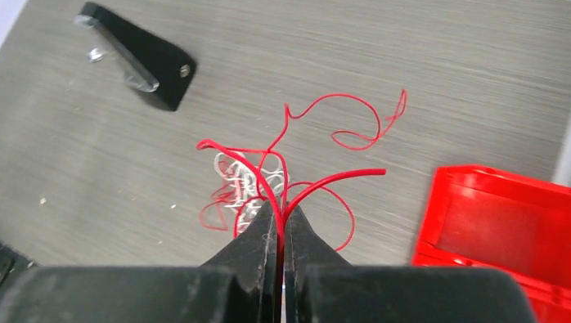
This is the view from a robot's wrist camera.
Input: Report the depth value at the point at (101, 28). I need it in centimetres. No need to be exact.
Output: Somewhere near 48 centimetres.
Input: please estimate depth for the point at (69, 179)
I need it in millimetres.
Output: Roughly 662 millimetres from the viewpoint.
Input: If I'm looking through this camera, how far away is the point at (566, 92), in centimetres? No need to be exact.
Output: Looks like 50 centimetres.
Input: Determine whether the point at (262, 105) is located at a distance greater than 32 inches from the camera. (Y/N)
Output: N
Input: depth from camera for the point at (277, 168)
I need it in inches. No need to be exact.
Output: Roughly 22 inches from the viewpoint.
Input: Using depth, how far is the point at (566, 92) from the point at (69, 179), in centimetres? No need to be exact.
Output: About 84 centimetres apart.
